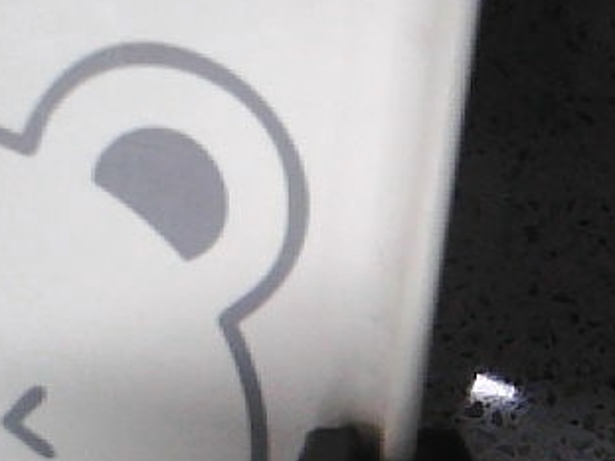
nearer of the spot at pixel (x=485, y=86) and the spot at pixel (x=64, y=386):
the spot at pixel (x=64, y=386)
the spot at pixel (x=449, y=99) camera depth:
12 cm
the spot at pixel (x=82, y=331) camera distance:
12 cm
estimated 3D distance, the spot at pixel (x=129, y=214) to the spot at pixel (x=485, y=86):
9 cm
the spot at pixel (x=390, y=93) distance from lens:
11 cm
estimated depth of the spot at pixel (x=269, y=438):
12 cm
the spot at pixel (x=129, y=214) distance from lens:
12 cm
